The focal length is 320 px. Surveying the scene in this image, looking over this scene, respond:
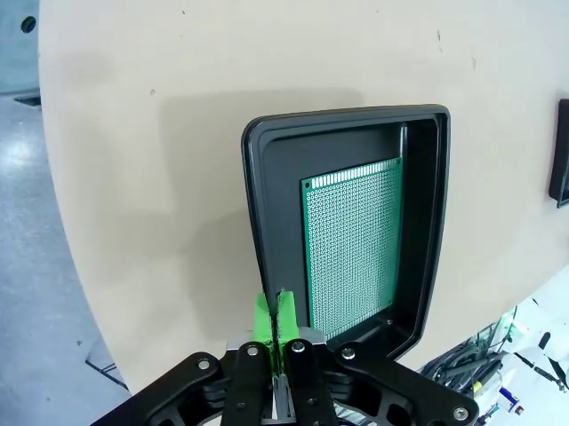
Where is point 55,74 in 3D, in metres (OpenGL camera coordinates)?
(-0.142, 0.089, -0.149)

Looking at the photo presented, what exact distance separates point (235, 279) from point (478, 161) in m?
0.282

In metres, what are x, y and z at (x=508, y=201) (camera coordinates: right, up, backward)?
(0.299, 0.022, -0.354)

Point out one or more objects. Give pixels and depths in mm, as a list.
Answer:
- thin green perforated circuit board (350, 249): 190 mm
- shallow black plastic tray (253, 222): 121 mm

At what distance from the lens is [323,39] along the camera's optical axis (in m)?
0.204

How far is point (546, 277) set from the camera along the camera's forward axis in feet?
1.718

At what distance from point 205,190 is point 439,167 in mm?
151

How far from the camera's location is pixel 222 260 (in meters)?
0.234

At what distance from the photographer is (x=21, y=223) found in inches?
33.93

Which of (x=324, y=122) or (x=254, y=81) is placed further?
(x=254, y=81)

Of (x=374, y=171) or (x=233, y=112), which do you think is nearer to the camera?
(x=374, y=171)

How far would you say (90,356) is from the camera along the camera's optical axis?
1111mm

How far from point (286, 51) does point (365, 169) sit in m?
0.099

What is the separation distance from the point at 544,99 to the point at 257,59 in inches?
16.62

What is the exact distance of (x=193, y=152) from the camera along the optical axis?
0.200m

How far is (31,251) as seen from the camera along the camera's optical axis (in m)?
0.904

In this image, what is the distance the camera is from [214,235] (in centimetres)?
22.5

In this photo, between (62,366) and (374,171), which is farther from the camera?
(62,366)
